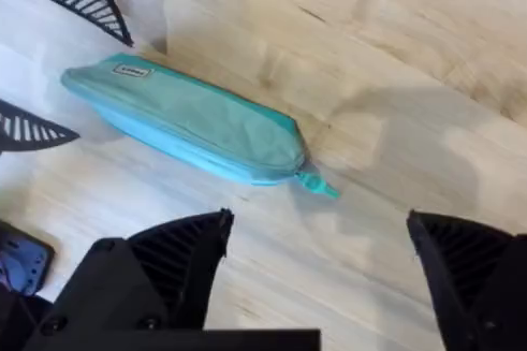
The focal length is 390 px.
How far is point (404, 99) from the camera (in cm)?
41.1
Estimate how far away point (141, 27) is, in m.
0.418
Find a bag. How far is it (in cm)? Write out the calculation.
Pixel: (192, 118)
Opposite edges: (66, 69), (317, 172)
Apparent span = sqrt((317 - 66)^2 + (172 - 69)^2) = 271 px
True span ≈ 26.6 cm
Depth = focal length * true span / apparent span = 390 * 26.6 / 271 = 38.3 cm
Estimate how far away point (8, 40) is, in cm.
43.3
